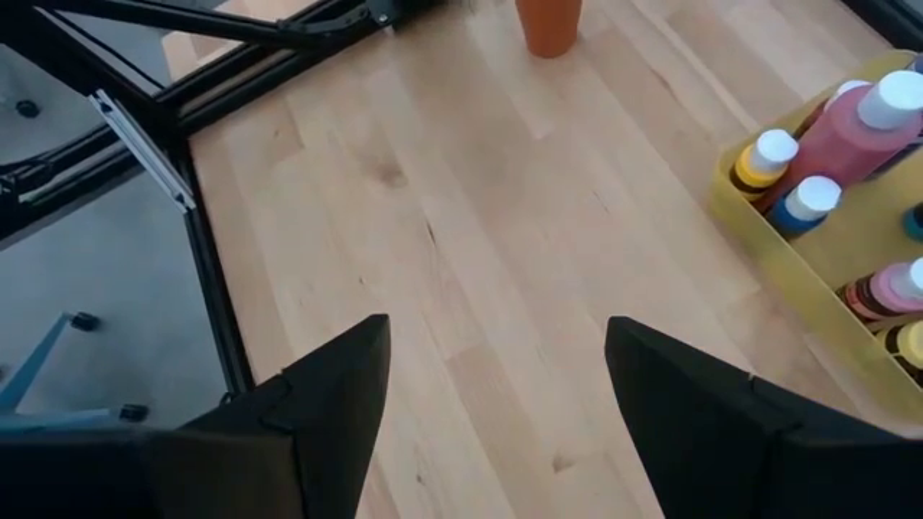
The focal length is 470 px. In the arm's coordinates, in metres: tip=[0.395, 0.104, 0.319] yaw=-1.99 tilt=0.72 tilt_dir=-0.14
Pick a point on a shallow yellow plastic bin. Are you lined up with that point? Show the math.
Shallow yellow plastic bin: pixel (860, 242)
Where the gripper would land if lowered vertically: (561, 394)
Gap right in the image: about 0.262 m
Gap up in the image: about 0.122 m
Image right, in the arm's axes = (cos(yaw), sin(yaw)) = (cos(-1.99), sin(-1.99)) = (-0.407, -0.913)
Image up, in the arm's axes = (-sin(yaw), cos(yaw)) = (0.913, -0.407)
Move = gap right * image right + gap up * image up = 0.262 * (-0.407, -0.913) + 0.122 * (0.913, -0.407) = (0.005, -0.289) m
Target = tip + move = (0.395, 0.104) + (0.005, -0.289) = (0.400, -0.185) m
Length of the move = sqrt(0.005^2 + (-0.289)^2) = 0.289 m
Lined up (within 0.02 m)? 0.289 >= 0.02, so no
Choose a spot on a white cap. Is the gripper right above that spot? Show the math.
White cap: pixel (891, 101)
Where the gripper would land if lowered vertically: (561, 394)
Gap right in the image: about 0.208 m
Gap up in the image: about 0.156 m
Image right, in the arm's axes = (cos(yaw), sin(yaw)) = (cos(-1.99), sin(-1.99)) = (-0.407, -0.913)
Image up, in the arm's axes = (-sin(yaw), cos(yaw)) = (0.913, -0.407)
Move = gap right * image right + gap up * image up = 0.208 * (-0.407, -0.913) + 0.156 * (0.913, -0.407) = (0.058, -0.253) m
Target = tip + move = (0.395, 0.104) + (0.058, -0.253) = (0.453, -0.149) m
Length of the move = sqrt(0.058^2 + (-0.253)^2) = 0.260 m
Lined up (within 0.02 m)? 0.260 >= 0.02, so no
